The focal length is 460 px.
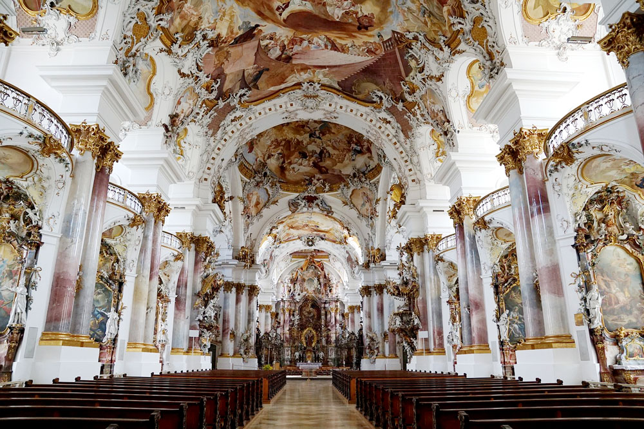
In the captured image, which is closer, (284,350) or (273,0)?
(273,0)

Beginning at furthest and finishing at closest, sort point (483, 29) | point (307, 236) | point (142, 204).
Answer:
point (307, 236) > point (142, 204) > point (483, 29)

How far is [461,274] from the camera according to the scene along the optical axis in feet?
46.4

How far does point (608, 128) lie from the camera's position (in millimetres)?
7961

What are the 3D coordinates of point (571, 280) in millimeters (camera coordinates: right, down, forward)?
(4938, 1306, 9156)

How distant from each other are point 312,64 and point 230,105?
3.56 meters

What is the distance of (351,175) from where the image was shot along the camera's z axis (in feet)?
90.5

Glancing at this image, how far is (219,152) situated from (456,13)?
10949 mm

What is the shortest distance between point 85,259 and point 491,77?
10.2 meters

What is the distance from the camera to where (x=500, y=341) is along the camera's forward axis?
12.7m

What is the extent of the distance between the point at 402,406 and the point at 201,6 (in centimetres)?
1207

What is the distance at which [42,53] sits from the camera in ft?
35.3

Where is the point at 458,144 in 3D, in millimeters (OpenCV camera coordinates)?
(4346, -2219, 14695)

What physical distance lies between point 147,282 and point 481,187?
10419 millimetres

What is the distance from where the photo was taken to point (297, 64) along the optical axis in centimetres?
1781

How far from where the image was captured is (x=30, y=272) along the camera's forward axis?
860 centimetres

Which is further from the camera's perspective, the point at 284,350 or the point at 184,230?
the point at 284,350

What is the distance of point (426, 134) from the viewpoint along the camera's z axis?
17.8m

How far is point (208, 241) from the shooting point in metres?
18.0

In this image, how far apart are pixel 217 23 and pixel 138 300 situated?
28.1 feet

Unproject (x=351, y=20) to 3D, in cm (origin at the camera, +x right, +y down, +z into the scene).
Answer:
(98, -633, 1512)

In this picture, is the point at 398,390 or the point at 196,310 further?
the point at 196,310

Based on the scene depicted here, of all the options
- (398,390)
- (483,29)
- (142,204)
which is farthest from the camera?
(142,204)
